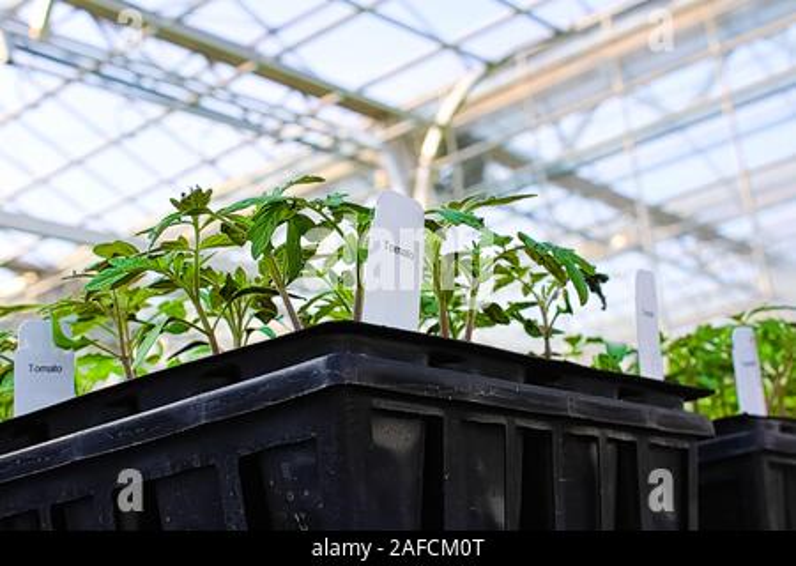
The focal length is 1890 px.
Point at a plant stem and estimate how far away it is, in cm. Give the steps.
Pixel: (199, 289)
Opposite edges: (193, 218), (214, 354)
Size in the image = √((214 - 193)² + (354 - 218)²) = 138 px
Real size ≈ 7.5 cm
Depth = focal length · real size / size in the image = 1890 · 7.5 / 138 = 102.7 cm
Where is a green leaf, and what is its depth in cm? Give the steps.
Pixel: (494, 202)
Opposite edges: (462, 207), (535, 195)
Size in the image = √((535 - 462)² + (207 - 195)²) = 74 px
Real size ≈ 4.1 cm
Depth = focal length · real size / size in the image = 1890 · 4.1 / 74 = 104.7 cm
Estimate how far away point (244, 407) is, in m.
0.882
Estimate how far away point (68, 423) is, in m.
0.969
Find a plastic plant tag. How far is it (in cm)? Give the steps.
Pixel: (395, 262)
Opposite edges: (391, 326), (398, 195)
Size in the image = √((398 - 391)² + (326 - 195)²) = 131 px
Real size ≈ 6.7 cm
Depth = focal length · real size / size in the image = 1890 · 6.7 / 131 = 96.7 cm
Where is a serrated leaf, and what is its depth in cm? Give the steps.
Pixel: (149, 344)
Opposite edges: (133, 367), (163, 321)
Size in the image = √((163 - 133)² + (367 - 321)²) = 55 px
Real size ≈ 3.1 cm
Depth = focal length · real size / size in the image = 1890 · 3.1 / 55 = 106.5 cm
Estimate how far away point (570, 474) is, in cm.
95.7
